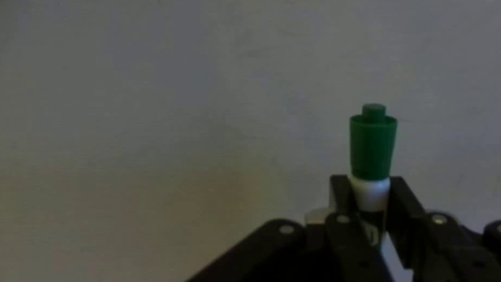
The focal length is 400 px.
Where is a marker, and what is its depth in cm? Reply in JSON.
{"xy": [373, 125], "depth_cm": 14.5}
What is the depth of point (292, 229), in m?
0.119
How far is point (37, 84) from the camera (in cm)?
25.0
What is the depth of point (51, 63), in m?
0.244
